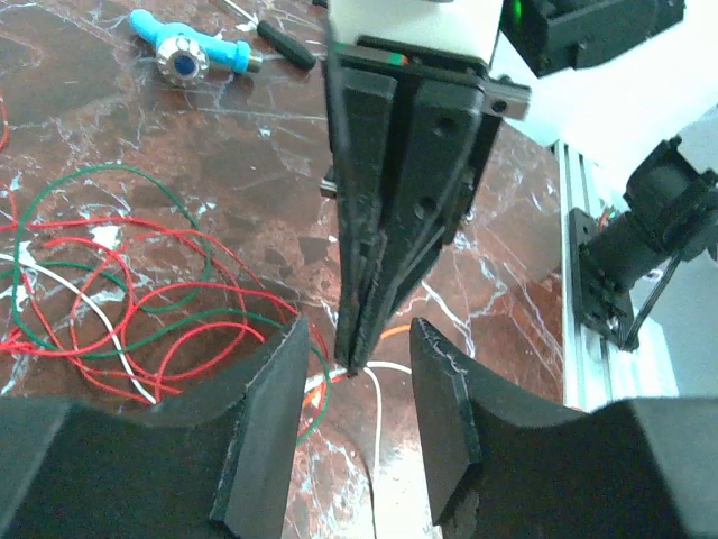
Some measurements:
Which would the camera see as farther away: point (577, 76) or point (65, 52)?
point (577, 76)

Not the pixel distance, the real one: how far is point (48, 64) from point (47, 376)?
approx. 23.9 cm

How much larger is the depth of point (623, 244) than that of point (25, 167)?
approx. 17.5 cm

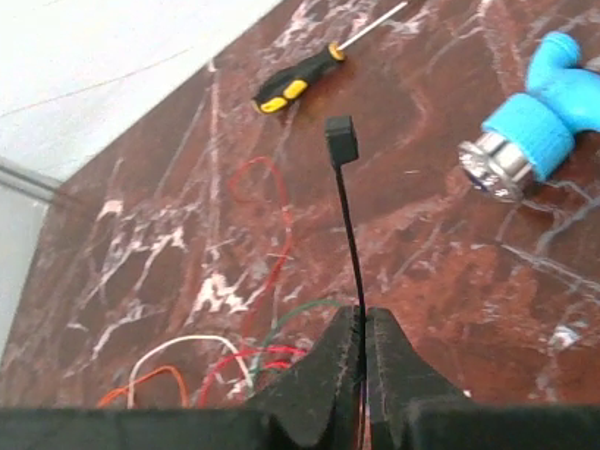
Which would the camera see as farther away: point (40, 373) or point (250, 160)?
point (40, 373)

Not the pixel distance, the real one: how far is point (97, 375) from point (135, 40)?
approx. 36.0 cm

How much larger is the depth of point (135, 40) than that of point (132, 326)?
approx. 13.4 cm

